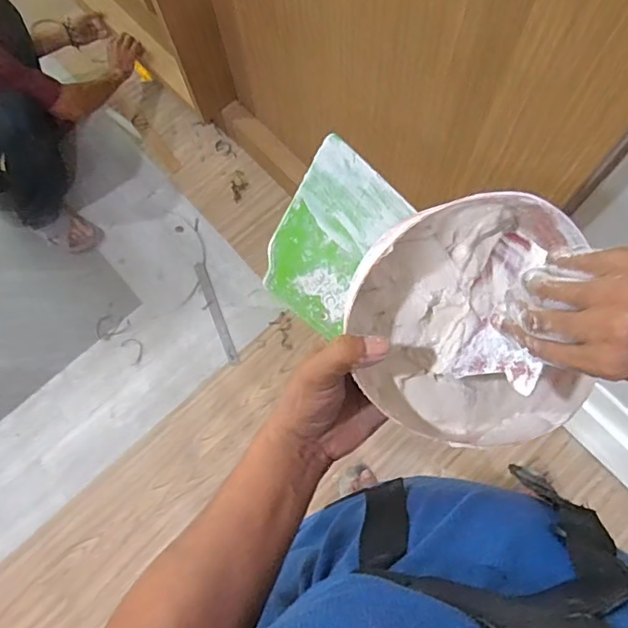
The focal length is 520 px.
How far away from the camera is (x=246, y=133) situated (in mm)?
1447

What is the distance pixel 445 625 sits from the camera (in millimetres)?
235

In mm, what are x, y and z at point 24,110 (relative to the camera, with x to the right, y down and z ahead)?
(-694, -489, 1252)

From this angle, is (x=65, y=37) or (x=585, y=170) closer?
(x=585, y=170)

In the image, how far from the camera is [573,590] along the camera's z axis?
28.7 centimetres

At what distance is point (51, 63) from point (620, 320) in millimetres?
1882

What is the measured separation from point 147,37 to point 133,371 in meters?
0.963

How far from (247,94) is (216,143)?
22.7 cm

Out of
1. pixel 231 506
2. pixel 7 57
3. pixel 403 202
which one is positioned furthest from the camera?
pixel 7 57

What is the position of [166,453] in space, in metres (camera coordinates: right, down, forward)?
(-0.387, 0.366, 1.368)

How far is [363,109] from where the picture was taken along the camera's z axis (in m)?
1.034

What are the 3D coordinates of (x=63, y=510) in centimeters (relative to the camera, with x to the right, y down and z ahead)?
(-65.2, 51.1, 136.0)

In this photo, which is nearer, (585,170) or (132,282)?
(585,170)

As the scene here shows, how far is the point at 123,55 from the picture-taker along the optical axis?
1477 mm

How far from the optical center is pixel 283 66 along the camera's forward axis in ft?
3.796

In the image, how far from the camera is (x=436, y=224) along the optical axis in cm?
42.8

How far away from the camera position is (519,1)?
0.588 m

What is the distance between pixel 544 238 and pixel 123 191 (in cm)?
135.6

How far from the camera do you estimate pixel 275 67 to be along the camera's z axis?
1193 millimetres

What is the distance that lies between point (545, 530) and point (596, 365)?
12.3 cm

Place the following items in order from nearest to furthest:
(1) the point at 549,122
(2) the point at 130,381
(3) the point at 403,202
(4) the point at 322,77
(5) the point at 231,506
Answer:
1. (5) the point at 231,506
2. (3) the point at 403,202
3. (1) the point at 549,122
4. (4) the point at 322,77
5. (2) the point at 130,381

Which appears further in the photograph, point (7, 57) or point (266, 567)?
point (7, 57)

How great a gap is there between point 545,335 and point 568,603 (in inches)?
5.88
